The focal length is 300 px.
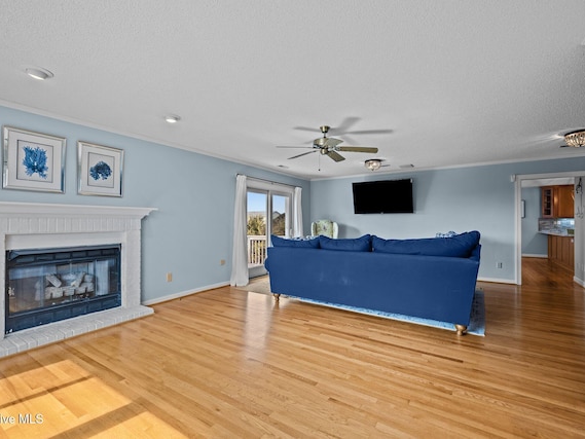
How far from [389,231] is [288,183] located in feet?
8.66

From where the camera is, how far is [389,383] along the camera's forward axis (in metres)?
2.13

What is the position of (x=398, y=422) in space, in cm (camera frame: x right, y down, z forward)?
(60, 116, 173)

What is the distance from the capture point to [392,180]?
680 centimetres

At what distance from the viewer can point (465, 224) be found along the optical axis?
6168 mm

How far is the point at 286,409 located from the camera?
5.93 feet

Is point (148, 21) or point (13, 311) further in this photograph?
point (13, 311)

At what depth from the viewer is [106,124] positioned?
3.41 m

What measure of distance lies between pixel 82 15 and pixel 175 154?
2809mm

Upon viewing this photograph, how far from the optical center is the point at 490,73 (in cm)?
234

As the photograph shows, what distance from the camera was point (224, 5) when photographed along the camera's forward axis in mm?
1539

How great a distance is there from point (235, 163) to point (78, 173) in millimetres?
2649

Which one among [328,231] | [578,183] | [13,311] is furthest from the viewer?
[328,231]

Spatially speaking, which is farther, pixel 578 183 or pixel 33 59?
pixel 578 183

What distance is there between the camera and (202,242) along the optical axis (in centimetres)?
474

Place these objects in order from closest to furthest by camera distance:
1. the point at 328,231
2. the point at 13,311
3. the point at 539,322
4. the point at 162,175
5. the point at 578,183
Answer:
the point at 13,311, the point at 539,322, the point at 162,175, the point at 578,183, the point at 328,231

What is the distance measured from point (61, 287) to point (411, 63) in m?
4.04

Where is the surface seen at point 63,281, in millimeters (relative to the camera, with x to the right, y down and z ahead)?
(-2583, 693, 3197)

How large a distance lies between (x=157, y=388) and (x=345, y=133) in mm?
3378

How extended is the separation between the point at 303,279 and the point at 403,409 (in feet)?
7.32

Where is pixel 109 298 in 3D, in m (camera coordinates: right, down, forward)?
(-2.28, 0.98, 3.56)

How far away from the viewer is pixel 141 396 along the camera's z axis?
1901mm

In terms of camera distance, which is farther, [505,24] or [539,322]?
[539,322]
